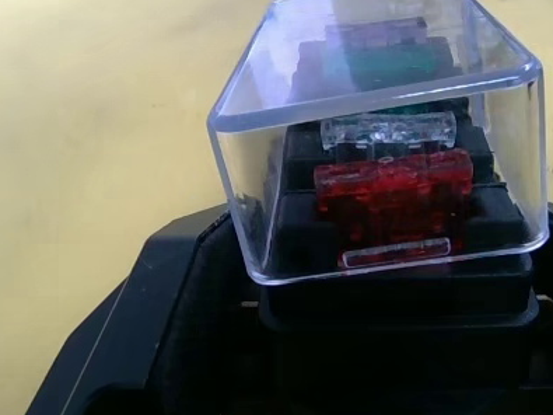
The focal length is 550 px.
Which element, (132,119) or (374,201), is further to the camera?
(132,119)

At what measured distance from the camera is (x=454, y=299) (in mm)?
70

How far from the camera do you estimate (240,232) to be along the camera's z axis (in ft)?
0.24

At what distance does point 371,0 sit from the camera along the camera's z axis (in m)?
0.11

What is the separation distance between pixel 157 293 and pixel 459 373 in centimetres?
4.0

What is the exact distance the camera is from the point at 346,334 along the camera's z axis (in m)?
0.07

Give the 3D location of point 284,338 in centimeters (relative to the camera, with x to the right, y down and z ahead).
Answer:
(0.1, 1.7, 7.2)

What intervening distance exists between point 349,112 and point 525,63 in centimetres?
2.3

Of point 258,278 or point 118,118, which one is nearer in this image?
point 258,278

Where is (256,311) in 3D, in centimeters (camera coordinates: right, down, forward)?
(-0.3, 1.5, 8.1)

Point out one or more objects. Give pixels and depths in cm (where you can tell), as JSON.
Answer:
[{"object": "fuse box", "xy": [389, 310], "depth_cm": 7.2}, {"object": "green fuse", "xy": [387, 65]}, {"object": "whitish-grey fuse", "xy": [387, 131], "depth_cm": 7.5}, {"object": "red fuse", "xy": [389, 191], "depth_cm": 7.2}]

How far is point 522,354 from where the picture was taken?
70mm

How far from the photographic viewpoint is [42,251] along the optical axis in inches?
4.88

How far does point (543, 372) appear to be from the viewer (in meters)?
0.07

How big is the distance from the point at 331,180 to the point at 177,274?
0.075ft

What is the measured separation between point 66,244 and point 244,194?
68 millimetres

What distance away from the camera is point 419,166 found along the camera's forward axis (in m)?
0.07

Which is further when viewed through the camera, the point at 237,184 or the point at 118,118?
the point at 118,118
